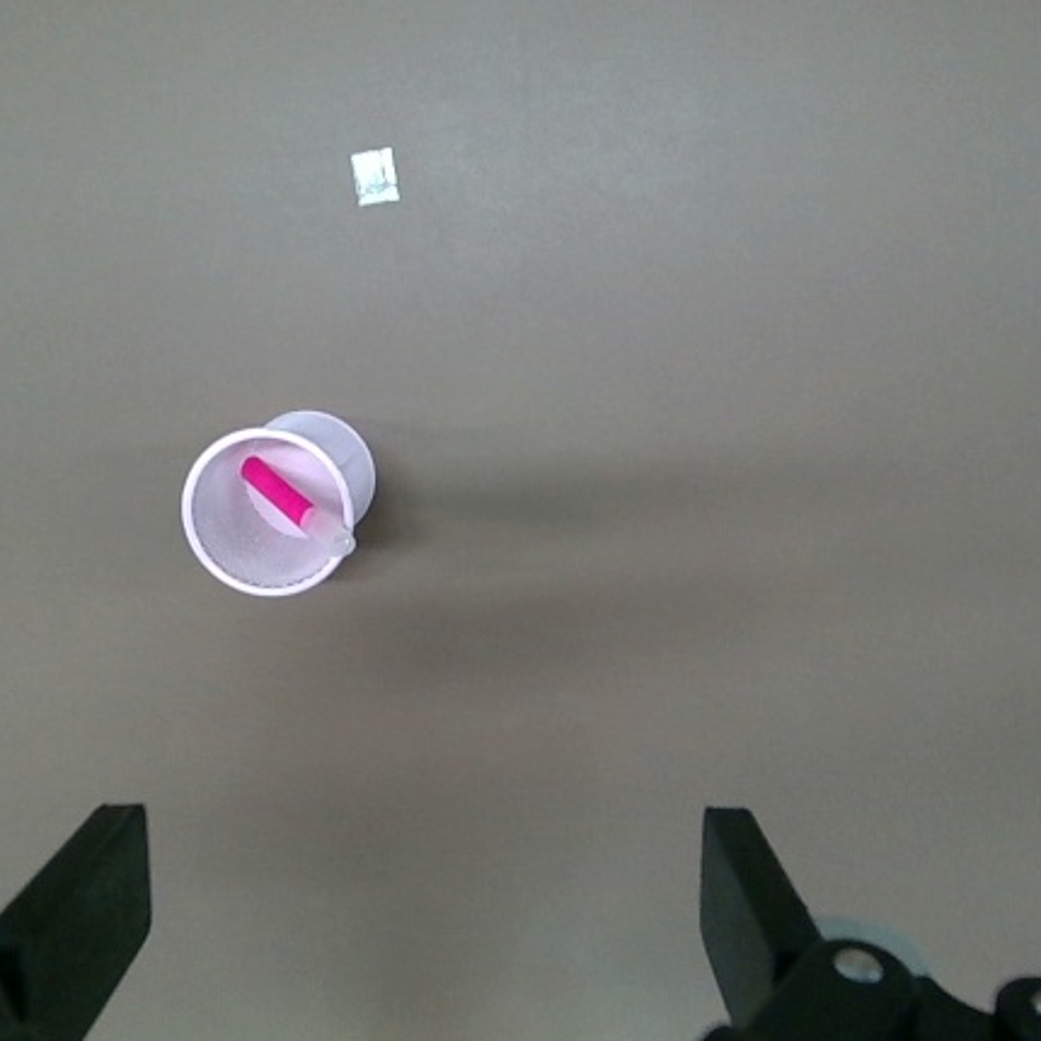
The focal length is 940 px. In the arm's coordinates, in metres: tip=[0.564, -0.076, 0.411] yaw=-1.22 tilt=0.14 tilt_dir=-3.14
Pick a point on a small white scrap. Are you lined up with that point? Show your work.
Small white scrap: at (378, 175)
Spot straight below the gripper: (503, 426)
Offset right in the image ≈ -0.070 m
Offset up in the image ≈ 0.149 m
Image right, in the arm's axes = (cos(yaw), sin(yaw)) = (cos(-1.22), sin(-1.22)) = (0.344, -0.939)
Image up, in the arm's axes = (-sin(yaw), cos(yaw)) = (0.939, 0.344)
Move = offset right * image right + offset up * image up = -0.070 * (0.344, -0.939) + 0.149 * (0.939, 0.344) = (0.116, 0.117) m
New position = tip + move = (0.564, -0.076) + (0.116, 0.117) = (0.680, 0.041) m
Distance to move = sqrt(0.116^2 + 0.117^2) = 0.165 m
Lined up (within 0.02 m)? 0.165 >= 0.02, so no
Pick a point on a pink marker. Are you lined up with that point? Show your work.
Pink marker: at (282, 492)
Spot straight below the gripper: (503, 426)
Offset right in the image ≈ -0.127 m
Offset up in the image ≈ -0.029 m
Image right, in the arm's axes = (cos(yaw), sin(yaw)) = (cos(-1.22), sin(-1.22)) = (0.344, -0.939)
Image up, in the arm's axes = (-sin(yaw), cos(yaw)) = (0.939, 0.344)
Move = offset right * image right + offset up * image up = -0.127 * (0.344, -0.939) + (-0.029) * (0.939, 0.344) = (-0.071, 0.109) m
New position = tip + move = (0.564, -0.076) + (-0.071, 0.109) = (0.493, 0.033) m
Distance to move = sqrt((-0.071)^2 + 0.109^2) = 0.130 m
Lined up (within 0.02 m)? 0.130 >= 0.02, so no
